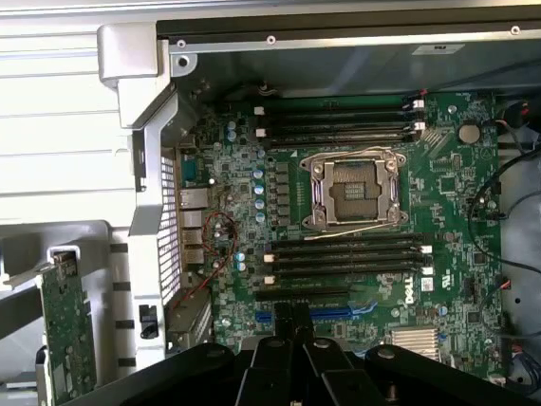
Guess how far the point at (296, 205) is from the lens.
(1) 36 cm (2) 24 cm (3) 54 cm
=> 1
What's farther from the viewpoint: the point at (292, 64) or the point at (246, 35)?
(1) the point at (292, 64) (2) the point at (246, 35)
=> 1
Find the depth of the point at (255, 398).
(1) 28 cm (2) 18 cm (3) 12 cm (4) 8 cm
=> 4
